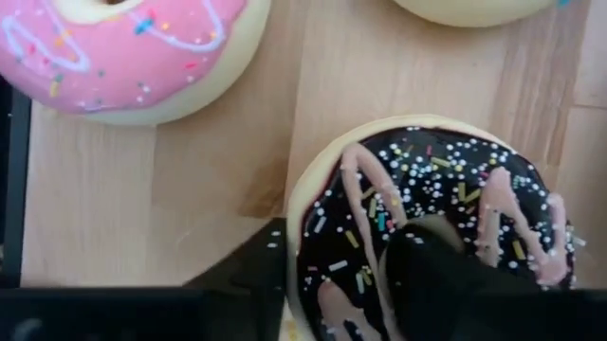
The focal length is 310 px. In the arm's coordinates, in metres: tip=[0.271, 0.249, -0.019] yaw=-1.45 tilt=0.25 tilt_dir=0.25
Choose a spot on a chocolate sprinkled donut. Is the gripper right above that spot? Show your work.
Chocolate sprinkled donut: at (428, 218)
Spot straight below the gripper: (334, 223)
Error right in the picture ≈ 0.021 m
Error up in the picture ≈ 0.010 m
Picture right, in the arm's axes = (cos(yaw), sin(yaw)) = (cos(-1.45), sin(-1.45)) = (0.121, -0.993)
Picture up, in the arm's axes = (-sin(yaw), cos(yaw)) = (0.993, 0.121)
Move = error right × picture right + error up × picture up = 0.021 × (0.121, -0.993) + 0.010 × (0.993, 0.121) = (0.012, -0.020) m
Target = tip + move = (0.271, 0.249) + (0.012, -0.020) = (0.283, 0.229) m
Distance to move = √(0.012² + (-0.020)²) = 0.023 m
Lined up (within 0.02 m)? 0.023 ≥ 0.02, so no
